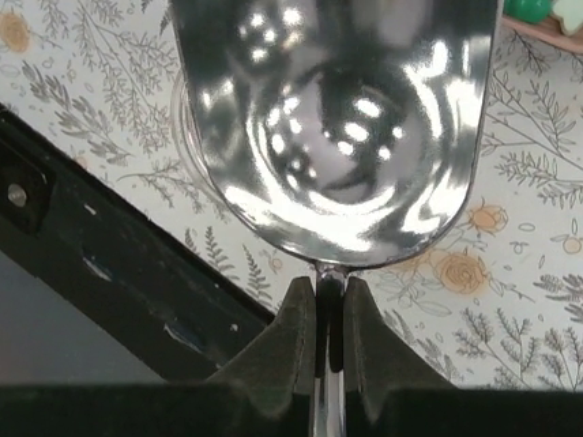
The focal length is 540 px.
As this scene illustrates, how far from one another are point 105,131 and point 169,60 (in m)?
0.082

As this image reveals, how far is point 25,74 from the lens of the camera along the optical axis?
417 millimetres

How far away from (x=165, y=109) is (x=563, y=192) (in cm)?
25.5

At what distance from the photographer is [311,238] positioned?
0.122m

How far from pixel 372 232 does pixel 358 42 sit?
42mm

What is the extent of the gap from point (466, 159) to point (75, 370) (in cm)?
49.9

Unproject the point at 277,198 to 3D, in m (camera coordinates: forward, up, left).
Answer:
(0.122, 0.005, 0.003)

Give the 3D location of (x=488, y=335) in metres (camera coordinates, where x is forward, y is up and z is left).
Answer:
(0.319, -0.072, -0.121)

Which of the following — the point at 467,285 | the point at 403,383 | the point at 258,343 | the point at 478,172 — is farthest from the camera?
the point at 467,285

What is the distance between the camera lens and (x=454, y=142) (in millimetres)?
116

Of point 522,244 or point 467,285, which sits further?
point 467,285

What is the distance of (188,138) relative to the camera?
14.50 inches

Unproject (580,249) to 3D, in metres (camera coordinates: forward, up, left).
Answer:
(0.277, -0.017, -0.157)

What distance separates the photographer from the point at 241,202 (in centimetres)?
12.2

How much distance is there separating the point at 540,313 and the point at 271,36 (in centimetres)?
25.8

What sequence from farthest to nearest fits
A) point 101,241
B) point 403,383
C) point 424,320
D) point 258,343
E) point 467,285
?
1. point 101,241
2. point 424,320
3. point 467,285
4. point 258,343
5. point 403,383

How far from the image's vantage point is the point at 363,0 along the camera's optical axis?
10.4cm

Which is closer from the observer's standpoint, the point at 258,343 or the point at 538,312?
the point at 258,343

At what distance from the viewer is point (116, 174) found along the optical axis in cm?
41.0

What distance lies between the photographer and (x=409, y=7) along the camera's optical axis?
10.5cm

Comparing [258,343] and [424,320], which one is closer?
[258,343]

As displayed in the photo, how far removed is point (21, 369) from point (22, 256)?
14.2 cm

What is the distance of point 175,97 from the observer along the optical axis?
36.2cm
